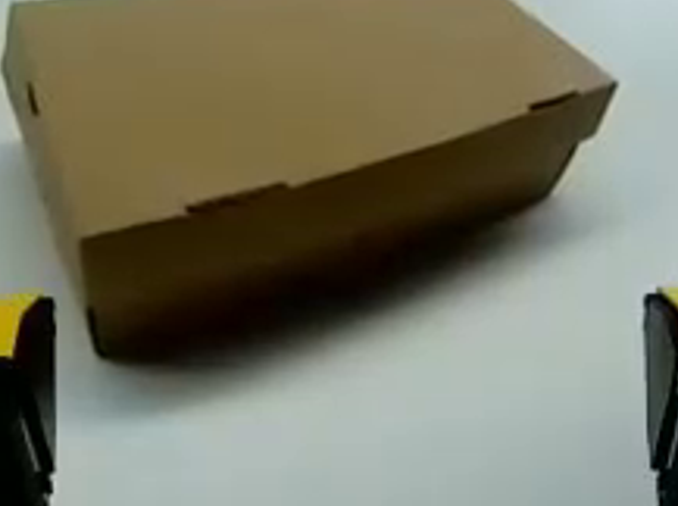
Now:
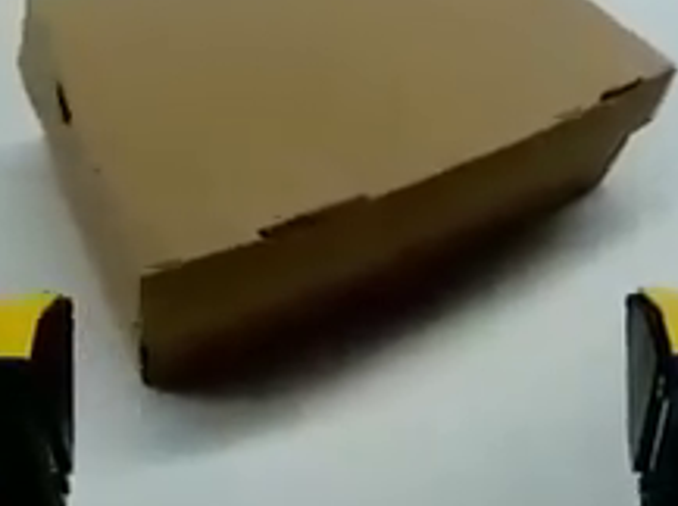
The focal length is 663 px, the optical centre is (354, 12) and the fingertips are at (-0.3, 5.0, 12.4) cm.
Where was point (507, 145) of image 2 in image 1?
[432, 145]
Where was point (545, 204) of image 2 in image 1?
[495, 208]
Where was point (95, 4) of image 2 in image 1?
[73, 15]
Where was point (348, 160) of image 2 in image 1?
[279, 153]
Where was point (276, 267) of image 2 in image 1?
[210, 244]
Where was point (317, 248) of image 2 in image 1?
[248, 229]
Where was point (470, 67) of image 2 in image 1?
[407, 76]
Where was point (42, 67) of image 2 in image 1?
[18, 69]
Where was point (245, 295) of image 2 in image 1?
[187, 269]
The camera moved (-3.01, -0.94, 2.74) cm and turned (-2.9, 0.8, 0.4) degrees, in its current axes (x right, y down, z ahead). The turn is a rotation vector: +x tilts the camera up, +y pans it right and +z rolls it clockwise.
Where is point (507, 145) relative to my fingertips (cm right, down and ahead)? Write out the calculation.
In image 1: (432, 145)
Lens distortion: small
With the camera's turn undone = (432, 145) rotated by (2.9, -0.8, -0.4) degrees = (423, 110)
Disparity in x = 423 - 507 = -84 px
Pixels from centre = 423 - 354 = 69 px
Depth = (focal length * move right - pixels from centre * move ahead) / disparity = (663 * (-3.01) - 69 * 2.74) / (-84) = (-1995.63 - 189.06) / (-84) = -2184.69 / (-84) = 26.0 cm
Right of the camera ≈ 6.2 cm
Down from the camera ≈ 5.4 cm
From the fingertips = (right, down, depth) - fingertips = (6.2, 5.4, 26.0) - (-0.3, 5.0, 12.4) = (6.5, 0.4, 13.6) cm
If I closed now, would that point be between the fingertips? no
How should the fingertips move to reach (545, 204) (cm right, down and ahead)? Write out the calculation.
In image 1: (495, 208)
Lens distortion: too large to triangulate
Depth ≈ 33.9 cm
Right of the camera ≈ 10.3 cm
Down from the camera ≈ 10.4 cm
From the fingertips = (right, down, depth) - fingertips = (10.3, 10.4, 33.9) - (-0.3, 5.0, 12.4) = (10.6, 5.4, 21.5) cm
If I closed now, would that point be between the fingertips? no
